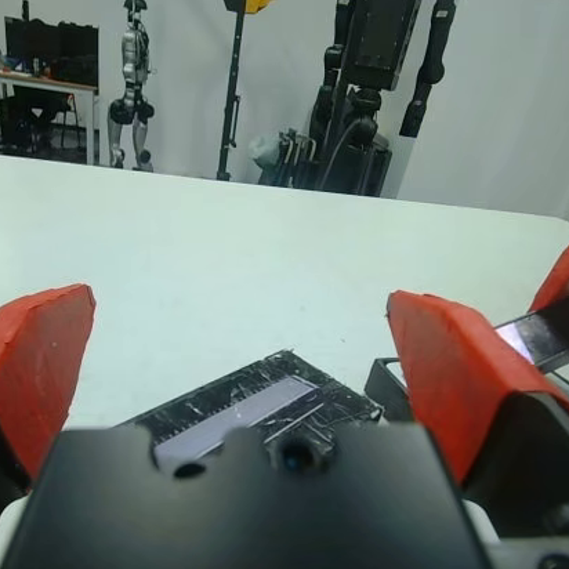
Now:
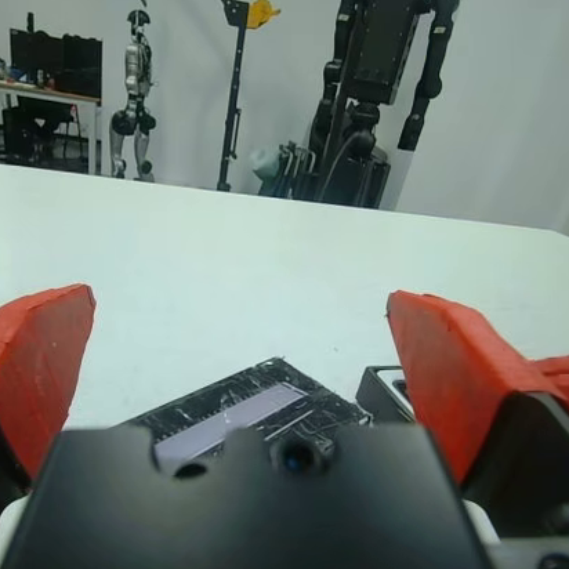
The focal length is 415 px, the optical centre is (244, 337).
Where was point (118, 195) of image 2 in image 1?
[116, 186]
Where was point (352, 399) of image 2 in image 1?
[362, 392]
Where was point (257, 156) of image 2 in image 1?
[257, 144]
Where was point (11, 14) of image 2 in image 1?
[6, 2]
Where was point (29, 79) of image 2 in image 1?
[25, 68]
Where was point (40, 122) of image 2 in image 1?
[37, 111]
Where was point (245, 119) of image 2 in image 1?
[244, 106]
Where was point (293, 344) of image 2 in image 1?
[300, 336]
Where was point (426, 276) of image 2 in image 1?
[431, 266]
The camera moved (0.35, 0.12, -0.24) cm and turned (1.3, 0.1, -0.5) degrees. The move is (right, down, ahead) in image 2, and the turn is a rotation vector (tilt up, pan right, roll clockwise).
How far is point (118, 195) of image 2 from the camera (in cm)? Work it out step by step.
Match in image 1: (116, 186)
Lens distortion: small
Corrected for the turn = (116, 186) rotated by (-1.3, -0.1, 0.5) degrees = (118, 195)
Parallax in x = 118 − 118 = 0 px, too small to triangulate
Estimated depth ≈ 54.8 cm
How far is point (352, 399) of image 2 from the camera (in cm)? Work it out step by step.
Match in image 1: (362, 392)
Lens distortion: small
Corrected for the turn = (362, 392) rotated by (-1.3, -0.1, 0.5) degrees = (361, 403)
Parallax in x = 361 − 352 = 9 px, too small to triangulate
Estimated depth ≈ 22.4 cm
